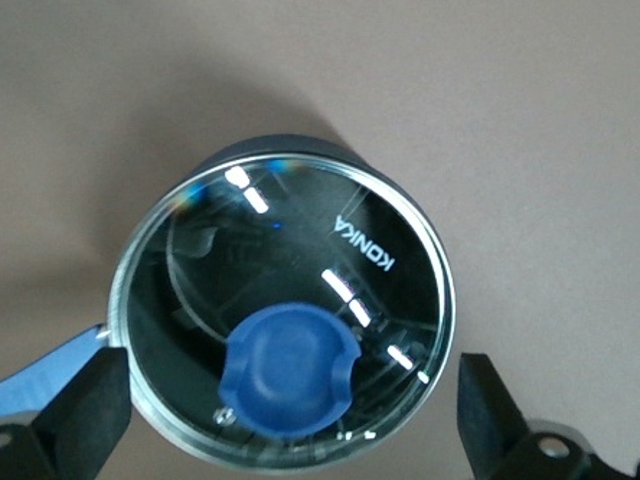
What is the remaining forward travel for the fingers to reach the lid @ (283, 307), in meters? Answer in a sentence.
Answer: Only counting the approach direction, the lid @ (283, 307) is forward of the fingertip plane by 0.056 meters.
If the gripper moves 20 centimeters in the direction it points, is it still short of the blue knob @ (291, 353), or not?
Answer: No
